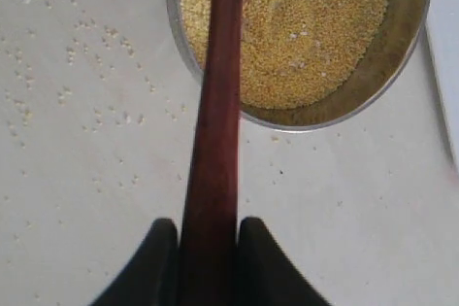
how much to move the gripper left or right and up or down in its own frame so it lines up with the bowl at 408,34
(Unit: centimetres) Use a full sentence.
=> Aligning the claw with the bowl at 408,34 in the gripper's frame takes 10.7 centimetres right and 2.8 centimetres up.
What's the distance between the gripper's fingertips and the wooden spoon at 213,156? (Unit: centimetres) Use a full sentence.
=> The wooden spoon at 213,156 sits 2.7 centimetres from the gripper's fingertips.
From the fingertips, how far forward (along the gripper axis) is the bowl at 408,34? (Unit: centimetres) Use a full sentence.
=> For the fingertips to be even with the bowl at 408,34, the arm must advance 15.3 centimetres.
